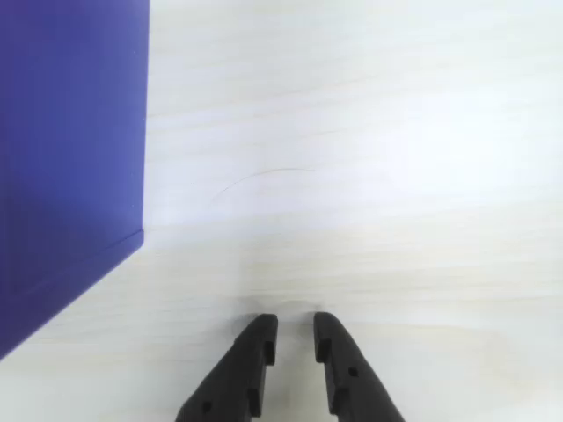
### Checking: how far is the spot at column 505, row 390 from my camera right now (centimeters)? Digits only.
11.6

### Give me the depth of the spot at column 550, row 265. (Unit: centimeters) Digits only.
11.4

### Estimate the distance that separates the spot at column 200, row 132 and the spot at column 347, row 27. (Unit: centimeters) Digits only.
7.1

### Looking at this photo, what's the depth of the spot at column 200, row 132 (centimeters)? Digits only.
12.7

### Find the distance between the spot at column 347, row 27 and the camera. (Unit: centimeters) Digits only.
12.1

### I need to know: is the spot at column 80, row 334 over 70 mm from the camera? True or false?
True.

